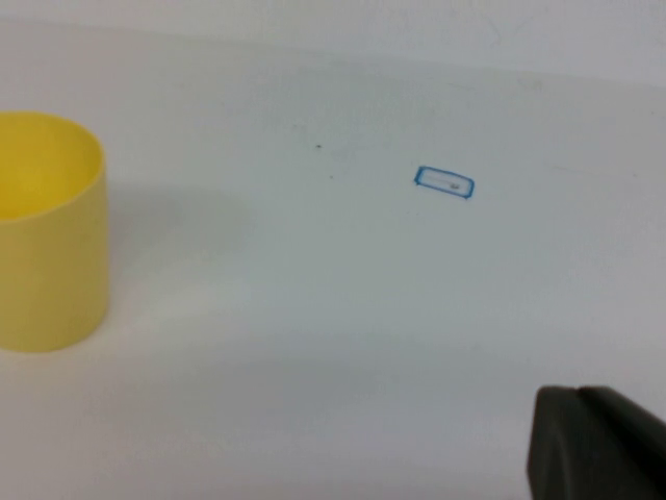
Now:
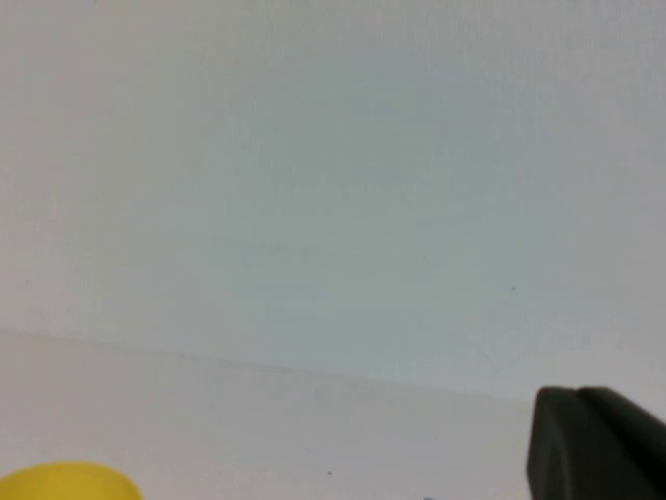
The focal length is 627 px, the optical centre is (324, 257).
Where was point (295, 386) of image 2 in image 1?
[287, 71]
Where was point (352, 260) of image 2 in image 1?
out of view
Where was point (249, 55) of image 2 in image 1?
out of view
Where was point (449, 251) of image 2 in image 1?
out of view
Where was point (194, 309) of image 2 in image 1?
out of view
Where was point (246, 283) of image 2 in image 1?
out of view
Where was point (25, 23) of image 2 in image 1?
out of view
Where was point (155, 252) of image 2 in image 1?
out of view
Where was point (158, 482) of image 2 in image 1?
[145, 164]
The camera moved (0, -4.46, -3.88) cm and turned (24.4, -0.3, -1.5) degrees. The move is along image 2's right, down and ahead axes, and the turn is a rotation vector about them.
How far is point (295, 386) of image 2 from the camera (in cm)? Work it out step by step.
Same point in image 1: (287, 71)
Lens distortion: small
Without the rotation = (287, 71) rotated by (-24.4, 0.3, 1.5) degrees = (293, 343)
Parallax in y = 343 - 386 = -43 px
Pixels from centre = 343 - 257 = 86 px
Depth = (focal length · move down - pixels from centre · move ahead) / parallax = (627 · (-4.46) - 86 · (-3.88)) / (-43) = (-2796.42 - (-333.68)) / (-43) = -2462.74 / (-43) = 57.3 cm
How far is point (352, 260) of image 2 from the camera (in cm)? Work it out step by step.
Same point in image 1: out of view, so can't triangulate
Depth ≈ 56.7 cm
